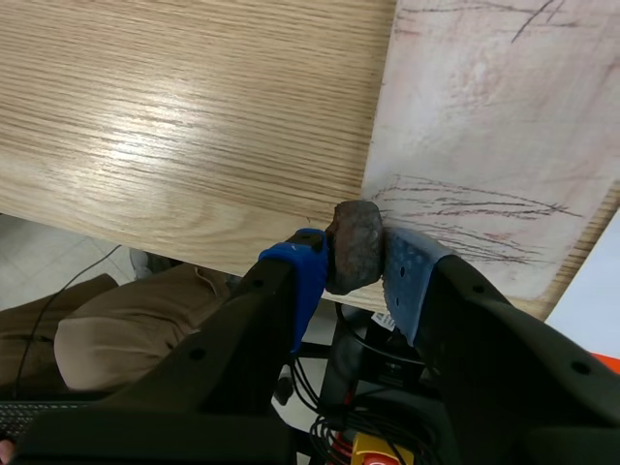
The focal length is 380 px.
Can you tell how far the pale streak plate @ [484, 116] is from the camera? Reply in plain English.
The pale streak plate @ [484, 116] appears at a camera distance of 9.8cm.

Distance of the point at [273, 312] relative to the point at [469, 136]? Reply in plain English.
distance from the point at [469, 136] to the point at [273, 312] is roughly 7.0cm

